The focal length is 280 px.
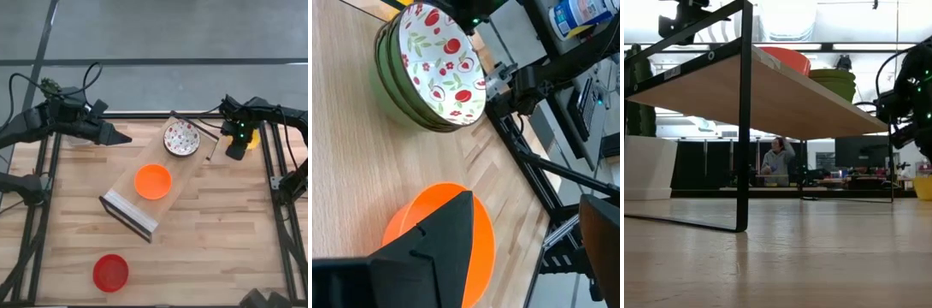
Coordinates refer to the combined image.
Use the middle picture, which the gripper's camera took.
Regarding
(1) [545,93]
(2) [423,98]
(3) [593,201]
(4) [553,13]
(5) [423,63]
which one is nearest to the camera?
(3) [593,201]

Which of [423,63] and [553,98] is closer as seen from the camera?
[423,63]

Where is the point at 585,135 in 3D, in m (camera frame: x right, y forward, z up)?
(0.449, 0.985, 0.069)

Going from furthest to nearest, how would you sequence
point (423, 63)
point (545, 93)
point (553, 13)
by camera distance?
point (553, 13) → point (545, 93) → point (423, 63)

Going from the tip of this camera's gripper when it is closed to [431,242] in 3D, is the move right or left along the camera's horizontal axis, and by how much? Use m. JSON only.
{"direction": "left", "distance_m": 0.033}

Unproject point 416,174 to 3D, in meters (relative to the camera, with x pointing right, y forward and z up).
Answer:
(-0.055, 0.324, -0.024)

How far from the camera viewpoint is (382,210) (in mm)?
281

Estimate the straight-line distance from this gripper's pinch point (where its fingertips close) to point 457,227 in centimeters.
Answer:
3.9

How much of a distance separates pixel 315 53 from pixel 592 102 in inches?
44.53

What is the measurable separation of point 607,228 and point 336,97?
271mm

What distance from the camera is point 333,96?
279 millimetres

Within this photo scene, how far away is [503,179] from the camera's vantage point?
0.700 m

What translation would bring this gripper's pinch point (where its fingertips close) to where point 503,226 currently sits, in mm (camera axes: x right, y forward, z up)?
(63, 538, -150)

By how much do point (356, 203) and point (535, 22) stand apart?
844 mm

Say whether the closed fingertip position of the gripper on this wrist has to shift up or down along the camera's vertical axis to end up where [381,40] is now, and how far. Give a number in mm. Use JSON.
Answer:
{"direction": "up", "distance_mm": 121}

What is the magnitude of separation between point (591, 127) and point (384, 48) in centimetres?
99.4

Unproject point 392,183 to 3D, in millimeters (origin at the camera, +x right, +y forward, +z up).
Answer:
(-74, 298, -31)

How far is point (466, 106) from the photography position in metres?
0.307

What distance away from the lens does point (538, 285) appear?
723 mm

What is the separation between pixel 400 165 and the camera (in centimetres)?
31.2

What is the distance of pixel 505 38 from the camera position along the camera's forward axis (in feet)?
9.101

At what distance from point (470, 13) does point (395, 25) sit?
0.794 ft

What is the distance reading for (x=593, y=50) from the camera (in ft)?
1.750

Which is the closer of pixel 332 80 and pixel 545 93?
pixel 332 80

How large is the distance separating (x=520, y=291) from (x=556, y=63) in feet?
1.722

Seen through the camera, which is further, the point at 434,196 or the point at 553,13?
the point at 553,13

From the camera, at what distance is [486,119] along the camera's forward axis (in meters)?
0.720
